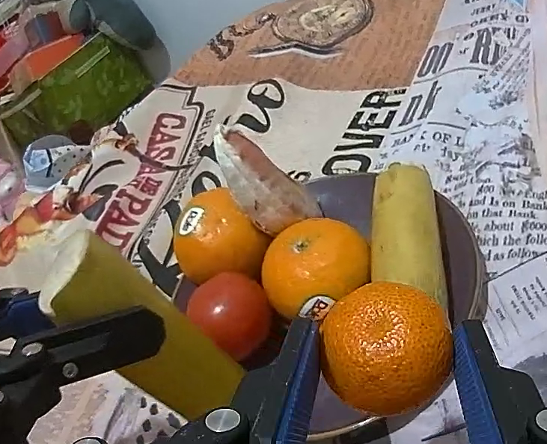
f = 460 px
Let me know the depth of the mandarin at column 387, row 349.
10.5 cm

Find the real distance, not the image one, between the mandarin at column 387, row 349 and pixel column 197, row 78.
52.7 cm

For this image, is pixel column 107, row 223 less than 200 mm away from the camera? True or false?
false

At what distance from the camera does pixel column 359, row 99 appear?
43.4 cm

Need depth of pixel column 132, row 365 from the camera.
16.4 cm

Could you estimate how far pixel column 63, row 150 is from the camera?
77.9 cm

